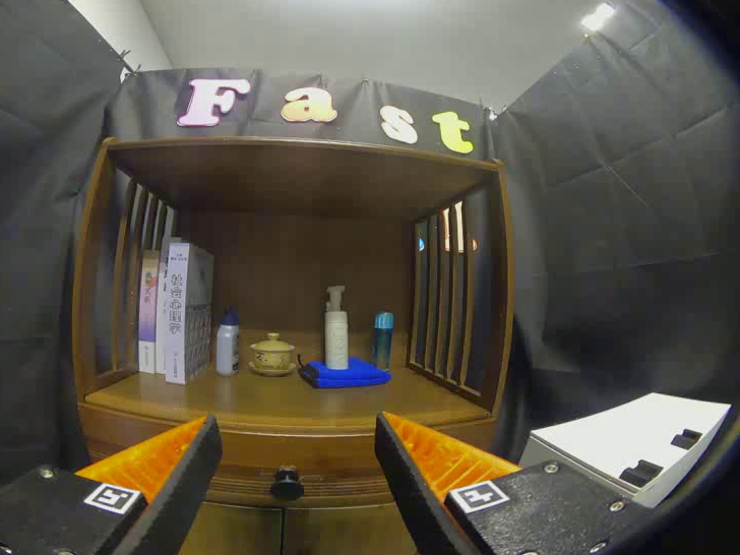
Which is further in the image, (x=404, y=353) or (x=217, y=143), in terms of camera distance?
(x=404, y=353)

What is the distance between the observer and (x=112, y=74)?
0.890m

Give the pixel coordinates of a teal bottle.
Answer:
(382, 341)

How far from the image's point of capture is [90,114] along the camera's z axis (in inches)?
31.70

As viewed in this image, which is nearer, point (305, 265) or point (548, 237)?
point (305, 265)

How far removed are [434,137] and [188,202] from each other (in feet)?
4.346

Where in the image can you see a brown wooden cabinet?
[288, 529]

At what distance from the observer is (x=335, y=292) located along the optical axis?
2.088 feet

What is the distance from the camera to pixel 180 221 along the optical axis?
0.634 m

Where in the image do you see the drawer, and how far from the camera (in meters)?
[247, 455], 0.302 meters

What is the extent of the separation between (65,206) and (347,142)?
3.188 feet

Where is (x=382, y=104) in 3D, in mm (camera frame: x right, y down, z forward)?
(113, -991, 1472)

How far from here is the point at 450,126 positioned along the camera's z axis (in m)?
1.572

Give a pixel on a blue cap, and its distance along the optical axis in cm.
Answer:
(230,319), 52.5 cm

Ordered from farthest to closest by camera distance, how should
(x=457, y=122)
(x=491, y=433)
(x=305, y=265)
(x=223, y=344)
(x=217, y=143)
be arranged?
(x=457, y=122) > (x=305, y=265) > (x=223, y=344) > (x=491, y=433) > (x=217, y=143)

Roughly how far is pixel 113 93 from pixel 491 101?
2109 millimetres

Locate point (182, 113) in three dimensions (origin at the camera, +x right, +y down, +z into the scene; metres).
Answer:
(-0.772, -0.844, 1.119)

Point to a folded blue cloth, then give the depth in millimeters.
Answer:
[346,373], 539 millimeters

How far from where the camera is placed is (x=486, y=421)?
0.387 m

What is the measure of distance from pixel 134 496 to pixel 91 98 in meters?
1.560

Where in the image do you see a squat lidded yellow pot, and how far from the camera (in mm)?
(272, 355), 545 mm

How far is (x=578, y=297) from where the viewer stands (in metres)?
1.000

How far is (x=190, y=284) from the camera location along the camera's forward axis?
458 mm
